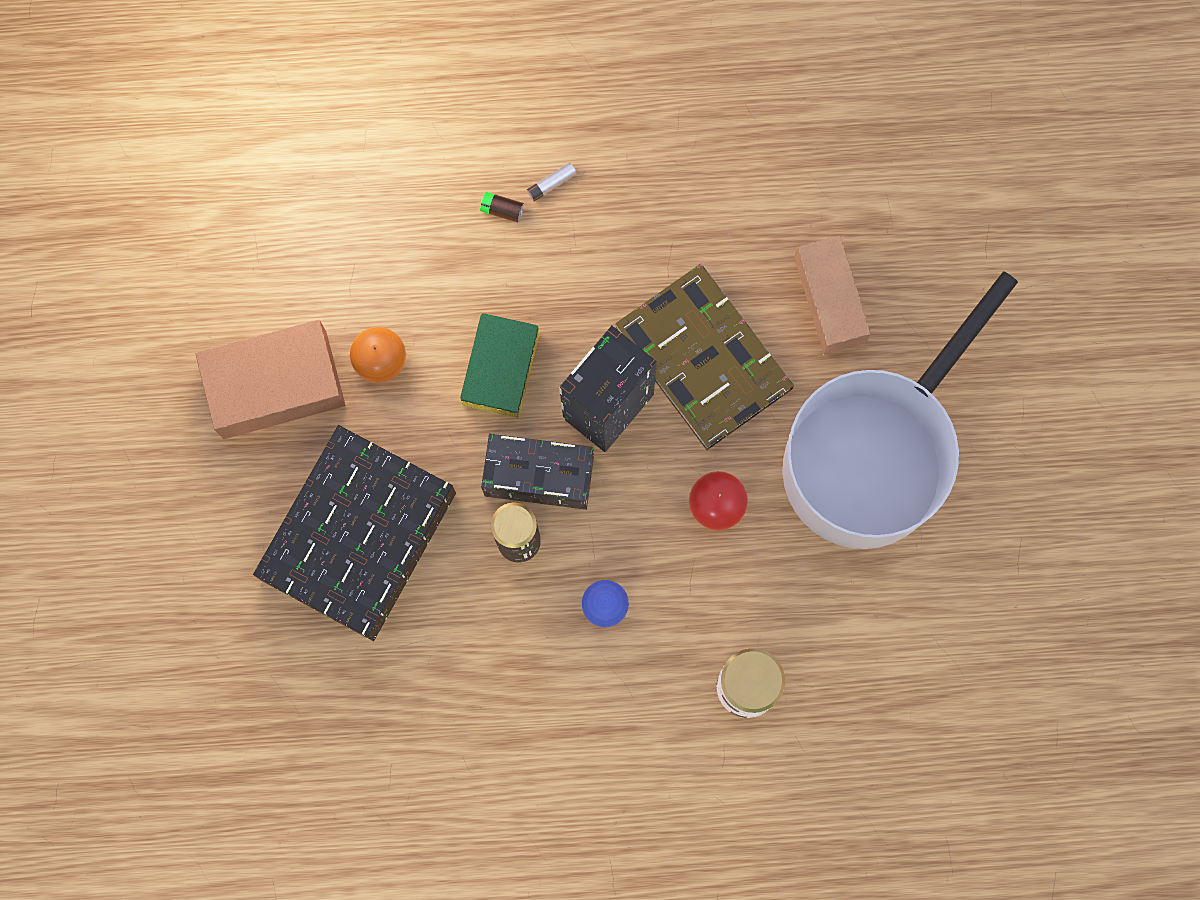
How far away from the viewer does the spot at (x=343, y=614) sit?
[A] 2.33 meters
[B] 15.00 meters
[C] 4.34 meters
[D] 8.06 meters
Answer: [A]
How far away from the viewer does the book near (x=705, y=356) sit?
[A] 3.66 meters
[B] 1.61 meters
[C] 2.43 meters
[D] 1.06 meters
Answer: [C]
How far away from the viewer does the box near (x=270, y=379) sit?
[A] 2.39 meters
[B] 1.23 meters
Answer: [A]
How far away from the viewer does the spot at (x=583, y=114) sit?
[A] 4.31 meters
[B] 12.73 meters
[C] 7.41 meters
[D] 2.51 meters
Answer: [D]
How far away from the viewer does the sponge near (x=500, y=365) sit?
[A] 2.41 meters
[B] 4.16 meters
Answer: [A]
